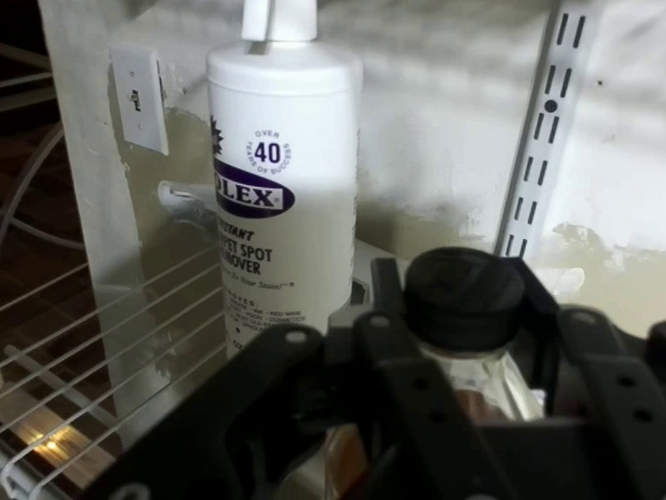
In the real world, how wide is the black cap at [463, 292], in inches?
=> 1.1 in
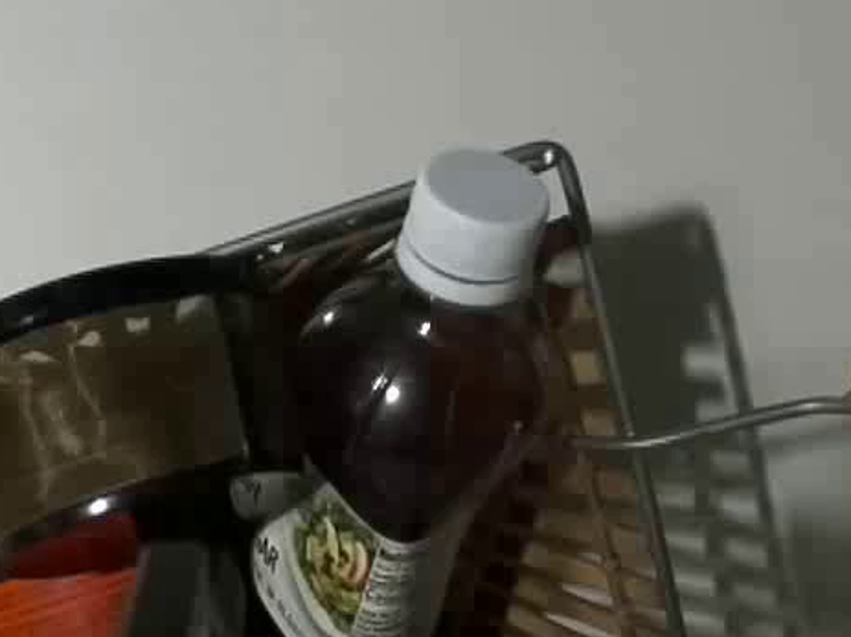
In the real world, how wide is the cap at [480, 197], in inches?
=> 1.2 in
